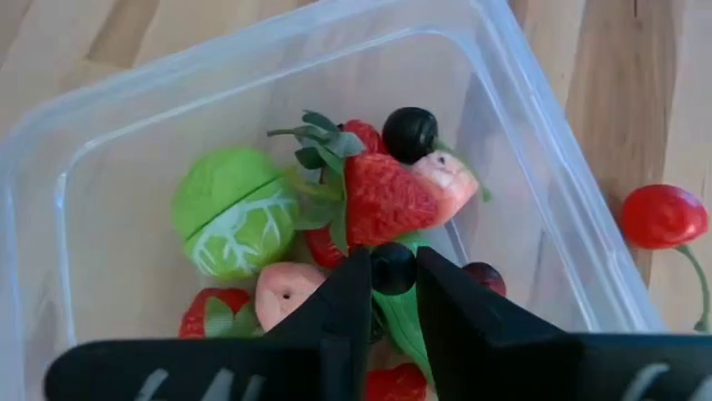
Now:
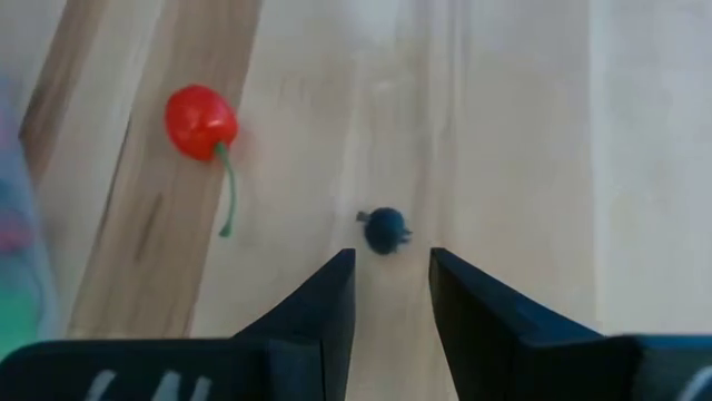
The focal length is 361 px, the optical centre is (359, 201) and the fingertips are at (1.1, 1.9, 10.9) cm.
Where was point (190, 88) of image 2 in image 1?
[658, 190]
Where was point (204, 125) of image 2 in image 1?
[682, 229]
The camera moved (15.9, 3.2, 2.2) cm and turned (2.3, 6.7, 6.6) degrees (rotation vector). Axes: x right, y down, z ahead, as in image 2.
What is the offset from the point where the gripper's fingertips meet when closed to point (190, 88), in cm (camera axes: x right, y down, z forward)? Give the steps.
Same point in image 1: (658, 190)
Lens distortion: small
With the camera's turn undone = (658, 190) rotated by (-2.3, -6.7, -6.6) degrees = (590, 176)
Shift in x = 590 - 190 = 400 px
Pixels from centre = 590 - 359 = 231 px
Depth = (focal length * move right - pixels from centre * move ahead) / shift = (361 * 15.9 - 231 * 2.2) / 400 = (5739.9 - 508.2) / 400 = 5231.7 / 400 = 13.1 cm
Right of the camera = (x - centre x) * depth / focal length = (190 - 359) * 13.1 / 361 = -6.1 cm
Down from the camera = (y - centre y) * depth / focal length = (88 - 201) * 13.1 / 361 = -4.1 cm
From the fingertips = (right, down, depth) - fingertips = (-6.1, -4.1, 13.1) - (1.1, 1.9, 10.9) = (-7.2, -6.0, 2.2) cm
Between the fingers? no
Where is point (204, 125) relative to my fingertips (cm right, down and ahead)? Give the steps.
Same point in image 1: (682, 229)
Lens distortion: small
With the camera's turn undone = (682, 229) rotated by (-2.3, -6.7, -6.6) degrees = (615, 209)
Shift in x = 615 - 204 = 411 px
Pixels from centre = 615 - 359 = 256 px
Depth = (focal length * move right - pixels from centre * move ahead) / shift = (361 * 15.9 - 256 * 2.2) / 411 = (5739.9 - 563.2) / 411 = 5176.7 / 411 = 12.6 cm
Right of the camera = (x - centre x) * depth / focal length = (204 - 359) * 12.6 / 361 = -5.4 cm
Down from the camera = (y - centre y) * depth / focal length = (125 - 201) * 12.6 / 361 = -2.7 cm
From the fingertips = (right, down, depth) - fingertips = (-5.4, -2.7, 12.6) - (1.1, 1.9, 10.9) = (-6.5, -4.6, 1.7) cm
Between the fingers? no
